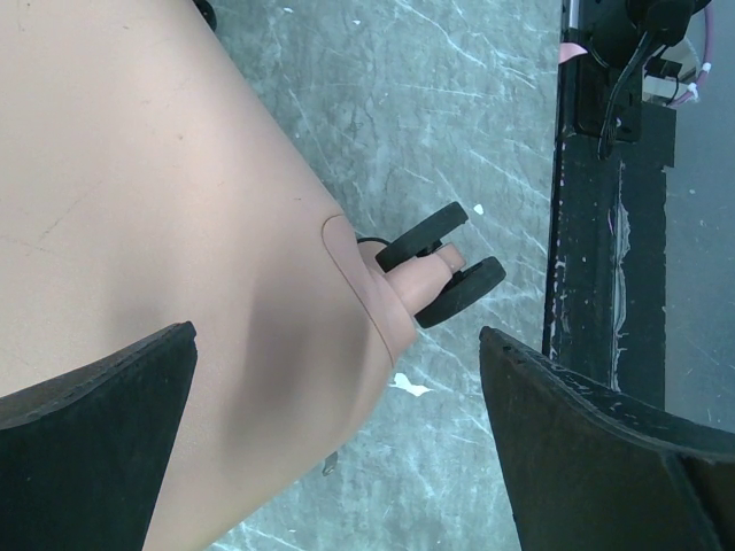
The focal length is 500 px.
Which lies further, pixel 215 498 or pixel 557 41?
pixel 557 41

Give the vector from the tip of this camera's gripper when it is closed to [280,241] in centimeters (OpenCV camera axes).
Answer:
(-2.7, -3.3, 5.9)

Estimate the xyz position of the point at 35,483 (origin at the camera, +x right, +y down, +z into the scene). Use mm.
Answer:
(-51, 32, 74)

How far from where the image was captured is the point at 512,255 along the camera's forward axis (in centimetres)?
47.0

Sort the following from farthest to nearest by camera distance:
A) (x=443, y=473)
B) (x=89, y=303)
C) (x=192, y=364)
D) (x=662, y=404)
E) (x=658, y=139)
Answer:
(x=658, y=139), (x=662, y=404), (x=443, y=473), (x=89, y=303), (x=192, y=364)

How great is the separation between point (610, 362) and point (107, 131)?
0.449 metres

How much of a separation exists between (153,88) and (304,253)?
92 mm

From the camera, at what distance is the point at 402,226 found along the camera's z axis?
45.6 cm

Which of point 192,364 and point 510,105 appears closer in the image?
point 192,364

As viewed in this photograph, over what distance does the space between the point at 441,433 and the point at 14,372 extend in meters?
0.334

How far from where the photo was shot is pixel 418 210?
461 mm

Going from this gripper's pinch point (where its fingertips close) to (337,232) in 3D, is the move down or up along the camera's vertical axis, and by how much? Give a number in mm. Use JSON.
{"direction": "up", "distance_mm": 37}

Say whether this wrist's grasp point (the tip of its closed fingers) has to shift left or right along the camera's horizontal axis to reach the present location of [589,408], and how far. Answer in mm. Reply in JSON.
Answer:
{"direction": "right", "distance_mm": 49}

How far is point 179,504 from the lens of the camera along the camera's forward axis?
18.8 centimetres

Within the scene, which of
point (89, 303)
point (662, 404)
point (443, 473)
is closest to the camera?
point (89, 303)

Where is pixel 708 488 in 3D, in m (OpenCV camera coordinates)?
(0.037, 0.023, 0.054)

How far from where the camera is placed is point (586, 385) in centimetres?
10.0

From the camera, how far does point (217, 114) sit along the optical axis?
209mm

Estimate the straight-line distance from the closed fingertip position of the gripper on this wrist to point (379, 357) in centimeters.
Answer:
6.8

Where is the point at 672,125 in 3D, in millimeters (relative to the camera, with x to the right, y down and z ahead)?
(319, -157, 523)

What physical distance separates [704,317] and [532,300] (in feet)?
0.592

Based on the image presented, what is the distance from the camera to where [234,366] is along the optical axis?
0.197 m

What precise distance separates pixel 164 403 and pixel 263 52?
1.371 feet

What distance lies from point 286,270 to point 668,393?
1.406 feet

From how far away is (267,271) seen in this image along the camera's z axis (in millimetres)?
205

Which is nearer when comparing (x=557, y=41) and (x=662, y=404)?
(x=662, y=404)

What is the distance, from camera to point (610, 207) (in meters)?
0.495
